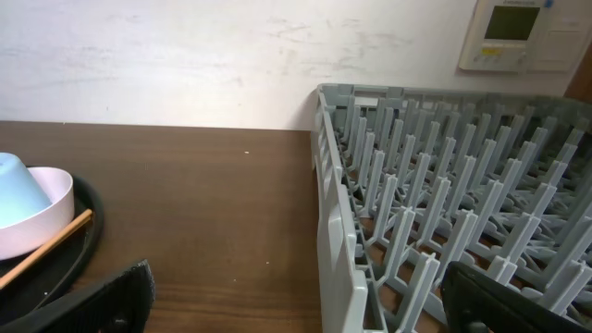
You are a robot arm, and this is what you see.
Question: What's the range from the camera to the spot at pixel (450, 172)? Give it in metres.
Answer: 0.470

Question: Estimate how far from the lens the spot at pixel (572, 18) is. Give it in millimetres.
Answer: 512

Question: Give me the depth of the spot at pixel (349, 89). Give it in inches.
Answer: 22.0

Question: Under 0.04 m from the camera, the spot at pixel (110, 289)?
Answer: Nope.

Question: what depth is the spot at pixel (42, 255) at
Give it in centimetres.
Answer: 29.3

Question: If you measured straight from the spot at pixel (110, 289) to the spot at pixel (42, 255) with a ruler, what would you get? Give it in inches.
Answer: 11.9

